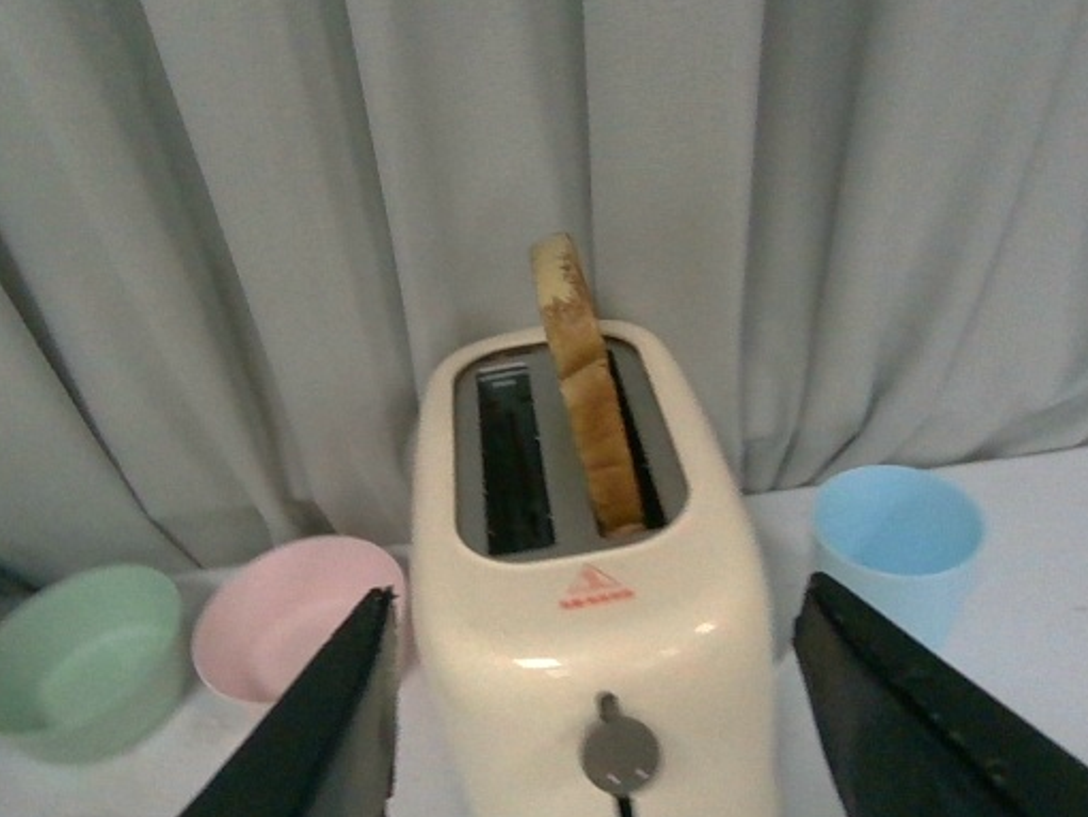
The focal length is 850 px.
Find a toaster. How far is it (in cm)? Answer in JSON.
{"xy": [532, 737], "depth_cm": 27.7}
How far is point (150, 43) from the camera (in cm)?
34.2
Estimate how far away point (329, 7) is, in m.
0.331
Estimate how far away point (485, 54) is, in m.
0.343
